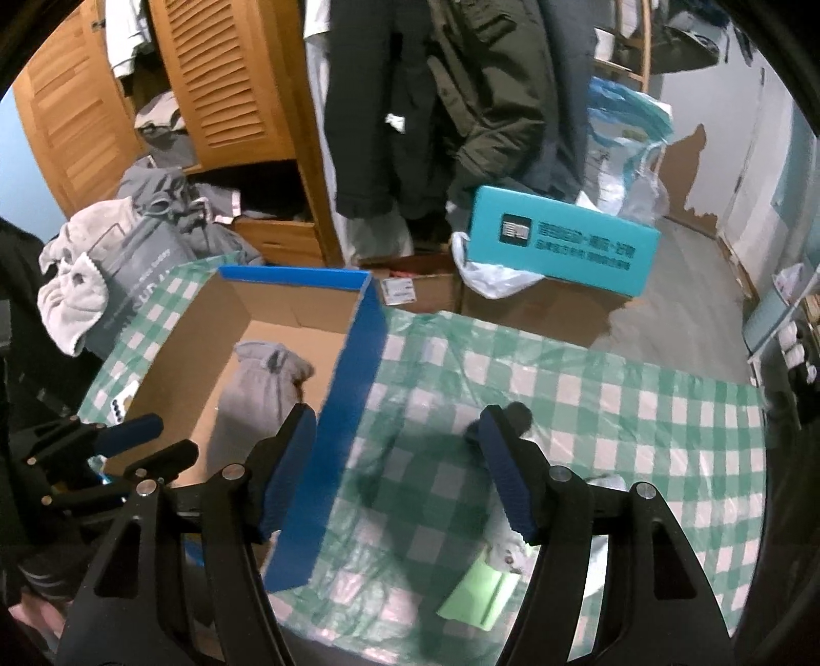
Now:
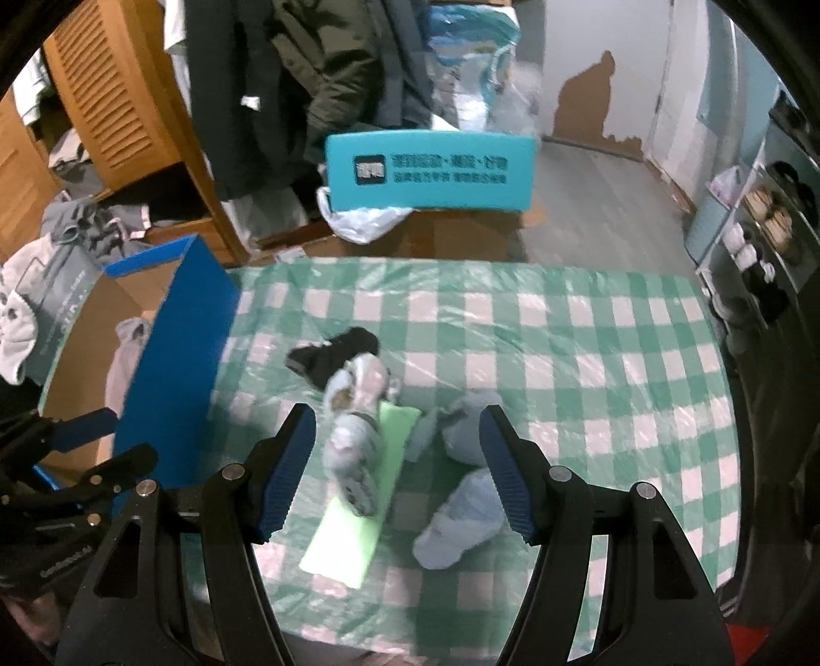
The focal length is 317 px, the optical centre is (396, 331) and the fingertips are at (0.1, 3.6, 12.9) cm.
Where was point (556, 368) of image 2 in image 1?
[656, 457]
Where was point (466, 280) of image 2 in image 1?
[604, 371]
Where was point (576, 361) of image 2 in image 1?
[670, 453]
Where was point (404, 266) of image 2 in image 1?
[557, 348]
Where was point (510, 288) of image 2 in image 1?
[636, 384]
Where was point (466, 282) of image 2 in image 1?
[604, 372]
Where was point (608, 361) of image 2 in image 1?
[690, 456]
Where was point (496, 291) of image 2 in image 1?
[625, 385]
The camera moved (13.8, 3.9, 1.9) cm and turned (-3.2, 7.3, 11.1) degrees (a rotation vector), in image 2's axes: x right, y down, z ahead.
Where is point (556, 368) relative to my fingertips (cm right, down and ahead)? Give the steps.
Same point in image 1: (656, 457)
Lens distortion: too large to triangulate
Depth ≈ 28.6 cm
Right of the camera ≈ 15.9 cm
Down from the camera ≈ 3.7 cm
Offset = (right, down, depth) - fingertips = (15.9, 3.7, 28.6) - (0.1, 3.6, 12.9) = (15.8, 0.1, 15.7) cm
If I closed now, would that point be between the fingertips? no
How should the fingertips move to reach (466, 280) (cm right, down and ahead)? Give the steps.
Same point in image 1: (604, 371)
Lens distortion: too large to triangulate
Depth ≈ 33.4 cm
Right of the camera ≈ 7.5 cm
Down from the camera ≈ -5.5 cm
Offset = (right, down, depth) - fingertips = (7.5, -5.5, 33.4) - (0.1, 3.6, 12.9) = (7.4, -9.1, 20.5) cm
If I closed now, would that point be between the fingertips? no
